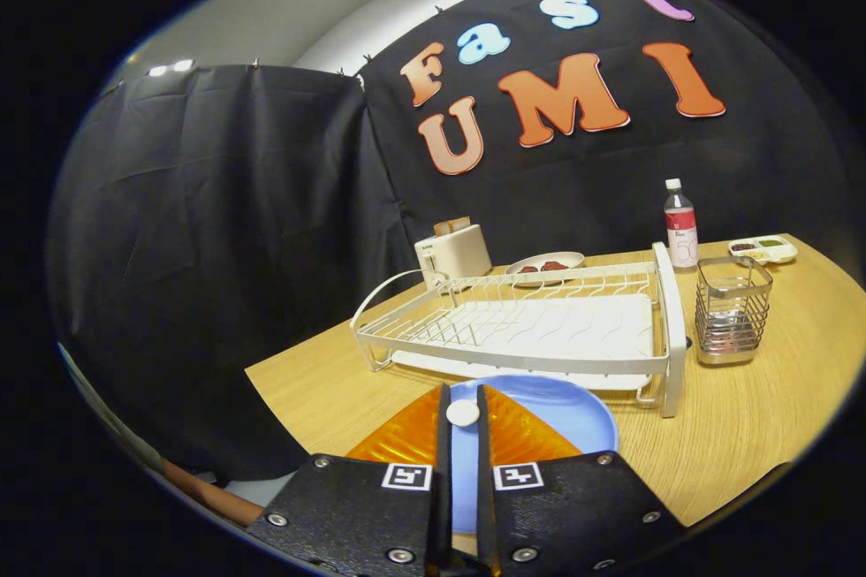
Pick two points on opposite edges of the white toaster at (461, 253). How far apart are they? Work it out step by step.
Real size ≈ 18.9 cm
Edges: (419, 266), (486, 247)
Size in pixels = √((486 − 419)² + (266 − 247)²) = 70 px
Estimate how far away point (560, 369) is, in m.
0.210
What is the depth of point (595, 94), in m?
0.600
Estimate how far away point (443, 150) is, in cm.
98.5
